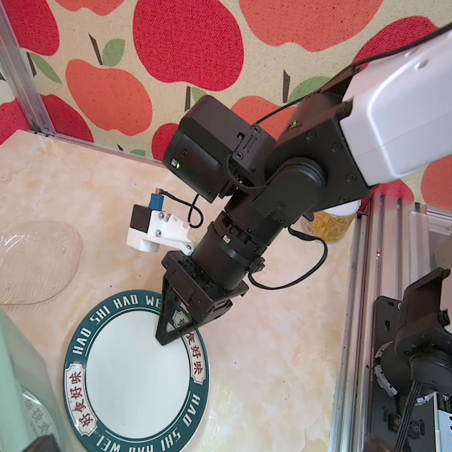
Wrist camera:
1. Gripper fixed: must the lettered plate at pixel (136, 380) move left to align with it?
no
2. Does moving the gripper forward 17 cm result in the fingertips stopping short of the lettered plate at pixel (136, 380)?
yes
